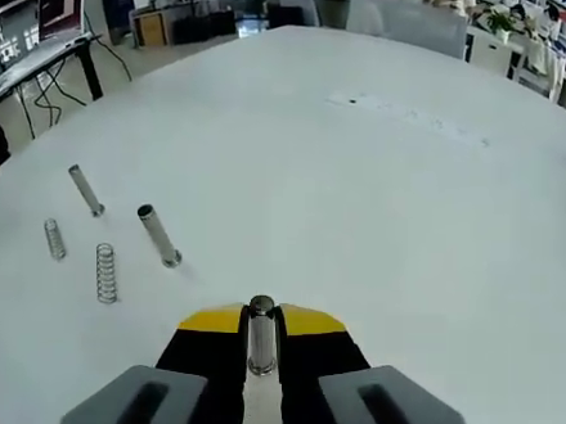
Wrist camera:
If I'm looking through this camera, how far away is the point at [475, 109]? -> Roughly 49.2 centimeters.
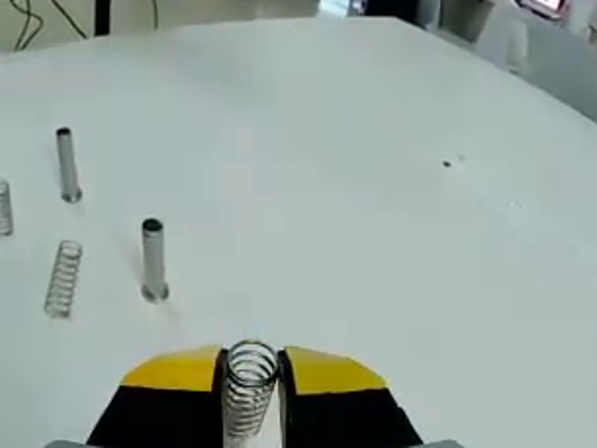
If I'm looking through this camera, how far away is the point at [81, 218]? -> Roughly 28.5 centimeters.
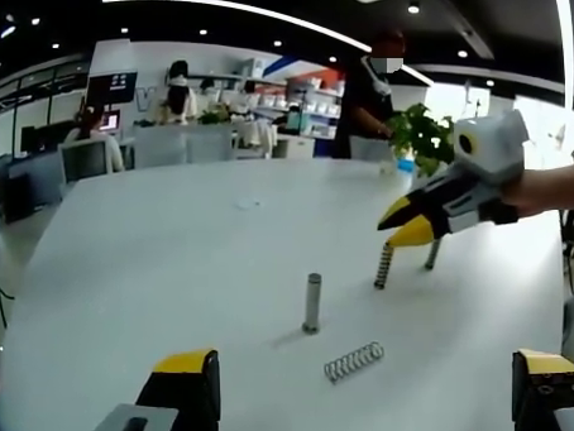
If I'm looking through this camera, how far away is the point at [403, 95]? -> Roughly 482.9 centimeters.
